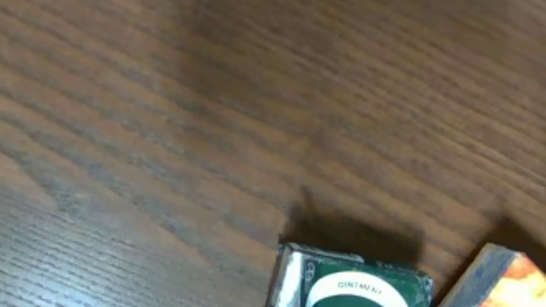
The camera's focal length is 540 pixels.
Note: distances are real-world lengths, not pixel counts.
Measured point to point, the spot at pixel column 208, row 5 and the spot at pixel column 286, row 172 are 8.1 cm apart.
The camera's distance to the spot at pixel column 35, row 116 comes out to 22.3 cm.
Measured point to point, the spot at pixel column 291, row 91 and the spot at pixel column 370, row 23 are 4.7 cm apart.
